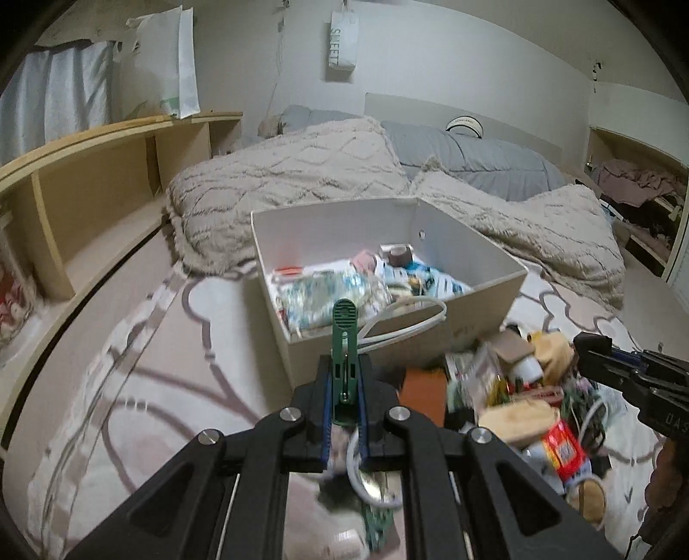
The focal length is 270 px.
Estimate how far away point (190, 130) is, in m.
0.690
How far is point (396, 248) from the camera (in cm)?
46.7
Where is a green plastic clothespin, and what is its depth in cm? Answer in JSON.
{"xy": [345, 360], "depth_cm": 11.6}
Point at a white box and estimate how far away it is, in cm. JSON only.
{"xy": [326, 232], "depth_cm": 43.4}
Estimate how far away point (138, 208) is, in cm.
67.6
